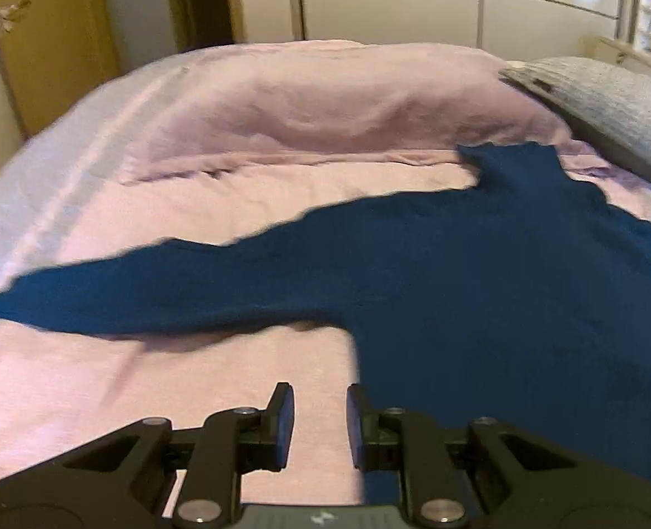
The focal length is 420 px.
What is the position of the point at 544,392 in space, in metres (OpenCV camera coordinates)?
(0.163, 0.093, 0.266)

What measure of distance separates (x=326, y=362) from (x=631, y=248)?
393mm

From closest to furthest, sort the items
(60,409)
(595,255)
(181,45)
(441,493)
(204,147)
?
1. (441,493)
2. (60,409)
3. (595,255)
4. (204,147)
5. (181,45)

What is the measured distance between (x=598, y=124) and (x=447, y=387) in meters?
0.535

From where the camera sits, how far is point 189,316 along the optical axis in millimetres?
355

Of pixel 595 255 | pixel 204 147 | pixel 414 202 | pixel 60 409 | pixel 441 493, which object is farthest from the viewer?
pixel 204 147

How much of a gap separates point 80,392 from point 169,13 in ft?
10.773

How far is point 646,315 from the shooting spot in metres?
0.317

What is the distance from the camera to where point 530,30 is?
5.532ft

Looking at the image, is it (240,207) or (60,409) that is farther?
(240,207)

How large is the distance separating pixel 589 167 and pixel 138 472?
69.9 cm

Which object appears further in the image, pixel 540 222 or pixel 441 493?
pixel 540 222

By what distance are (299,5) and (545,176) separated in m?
1.750

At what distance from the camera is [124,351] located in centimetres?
33.4

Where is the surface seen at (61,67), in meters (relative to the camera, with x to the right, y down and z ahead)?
(-1.264, -0.978, 1.539)

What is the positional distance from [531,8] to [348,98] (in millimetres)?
1800

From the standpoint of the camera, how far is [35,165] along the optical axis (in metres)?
0.620

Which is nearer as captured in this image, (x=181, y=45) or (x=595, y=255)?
(x=595, y=255)

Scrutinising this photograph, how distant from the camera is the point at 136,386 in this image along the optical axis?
0.303m

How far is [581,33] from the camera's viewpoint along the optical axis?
5.344 ft

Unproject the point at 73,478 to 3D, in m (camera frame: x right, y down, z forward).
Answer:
(-0.047, 0.039, 0.058)

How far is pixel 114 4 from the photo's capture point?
8.274 ft

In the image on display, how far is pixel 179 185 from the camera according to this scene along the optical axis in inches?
21.27
